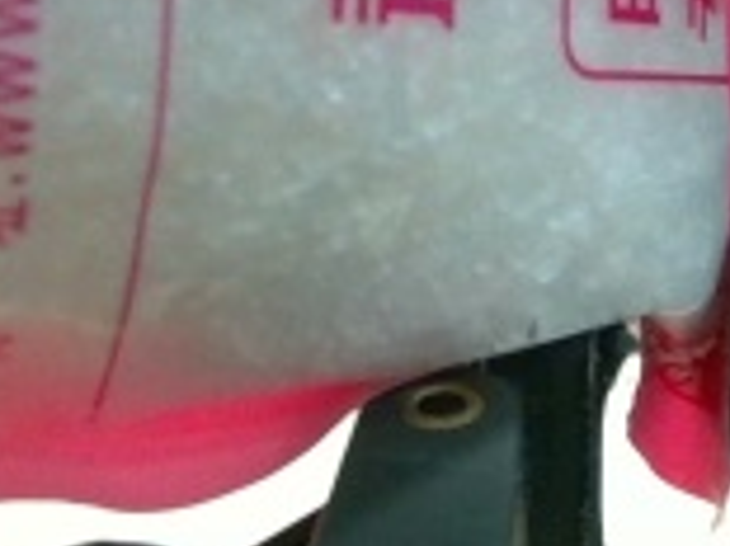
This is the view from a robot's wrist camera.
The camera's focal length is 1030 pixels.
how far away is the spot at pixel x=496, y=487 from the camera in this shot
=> 6.5 cm
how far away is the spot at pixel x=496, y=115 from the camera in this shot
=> 7.2 cm
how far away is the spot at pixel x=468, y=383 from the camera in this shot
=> 7.7 cm
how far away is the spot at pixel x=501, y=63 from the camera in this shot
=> 7.1 cm
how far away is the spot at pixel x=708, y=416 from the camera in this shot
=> 8.9 cm
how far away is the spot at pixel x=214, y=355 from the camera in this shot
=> 7.4 cm
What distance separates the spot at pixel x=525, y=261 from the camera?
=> 7.7 cm
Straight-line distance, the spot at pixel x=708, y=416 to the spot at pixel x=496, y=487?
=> 3.2 cm
